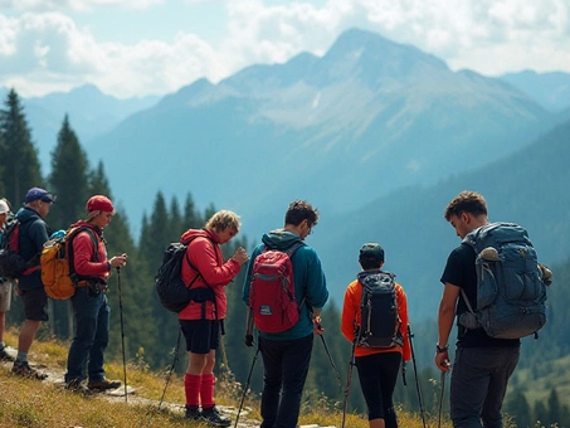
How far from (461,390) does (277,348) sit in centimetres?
253

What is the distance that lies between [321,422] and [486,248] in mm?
5495

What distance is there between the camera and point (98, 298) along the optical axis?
37.9 ft

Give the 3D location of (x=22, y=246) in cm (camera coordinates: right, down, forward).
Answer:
(-386, 47, 1186)

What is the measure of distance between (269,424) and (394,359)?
1.94 m

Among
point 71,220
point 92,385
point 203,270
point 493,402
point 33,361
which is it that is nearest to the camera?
point 493,402

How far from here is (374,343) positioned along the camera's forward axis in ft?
30.2

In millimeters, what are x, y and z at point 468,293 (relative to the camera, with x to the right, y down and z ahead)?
(1827, 797, 8237)

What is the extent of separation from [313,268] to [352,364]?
1.23 meters

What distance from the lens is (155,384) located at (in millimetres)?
14021

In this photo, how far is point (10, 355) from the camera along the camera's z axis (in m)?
13.8

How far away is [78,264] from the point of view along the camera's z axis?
36.2 feet

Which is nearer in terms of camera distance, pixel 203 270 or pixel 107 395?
pixel 203 270

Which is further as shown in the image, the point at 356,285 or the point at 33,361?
the point at 33,361

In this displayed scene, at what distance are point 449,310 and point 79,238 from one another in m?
5.44

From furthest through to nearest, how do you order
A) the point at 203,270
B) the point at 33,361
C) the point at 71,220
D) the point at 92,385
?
the point at 71,220
the point at 33,361
the point at 92,385
the point at 203,270

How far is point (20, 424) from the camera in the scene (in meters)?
8.43

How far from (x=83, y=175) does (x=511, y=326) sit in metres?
59.0

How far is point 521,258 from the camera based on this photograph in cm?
790

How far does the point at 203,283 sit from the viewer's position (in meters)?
10.6

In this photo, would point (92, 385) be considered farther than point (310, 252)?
Yes

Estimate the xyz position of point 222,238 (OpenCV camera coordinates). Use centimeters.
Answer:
(-80, 31, 1039)

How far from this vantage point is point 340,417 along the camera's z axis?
1262 cm
